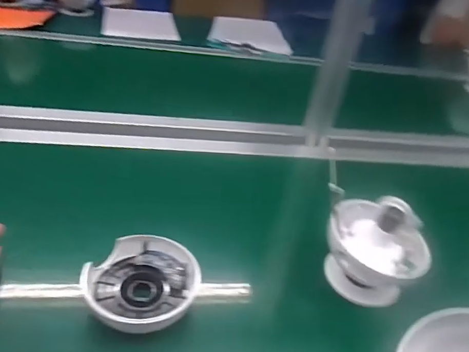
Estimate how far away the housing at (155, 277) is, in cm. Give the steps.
Opposite edges: (78, 284), (200, 284)
Real span ~ 13.4 cm
Span in the image = 200 - 78 = 122 px
Focal length ~ 410 px
Distance = focal length * real span / span in the image = 410 * 13.4 / 122 = 45.0 cm
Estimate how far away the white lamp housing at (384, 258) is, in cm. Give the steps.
Opposite edges: (380, 198), (380, 307)
Real span ~ 13.6 cm
Span in the image = 307 - 198 = 109 px
Distance = focal length * real span / span in the image = 410 * 13.6 / 109 = 51.2 cm
